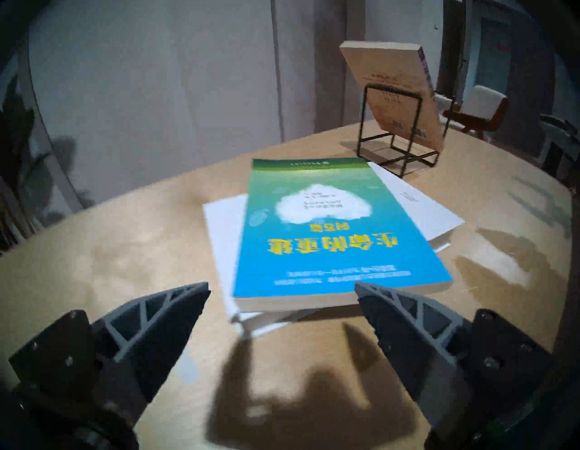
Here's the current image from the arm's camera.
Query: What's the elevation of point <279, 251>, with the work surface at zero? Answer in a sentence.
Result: Its height is 58 mm.
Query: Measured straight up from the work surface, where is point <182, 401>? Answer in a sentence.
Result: Its height is 0 mm.
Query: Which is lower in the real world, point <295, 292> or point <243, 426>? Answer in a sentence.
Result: Point <243, 426> is lower.
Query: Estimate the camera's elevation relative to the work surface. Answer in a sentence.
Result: The camera is at 201 mm.
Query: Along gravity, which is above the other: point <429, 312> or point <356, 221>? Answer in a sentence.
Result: It's point <429, 312>.
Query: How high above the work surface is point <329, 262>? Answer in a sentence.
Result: Its height is 58 mm.
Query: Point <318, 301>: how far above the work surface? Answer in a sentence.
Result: It's 51 mm up.
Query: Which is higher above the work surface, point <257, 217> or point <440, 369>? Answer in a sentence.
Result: It's point <440, 369>.
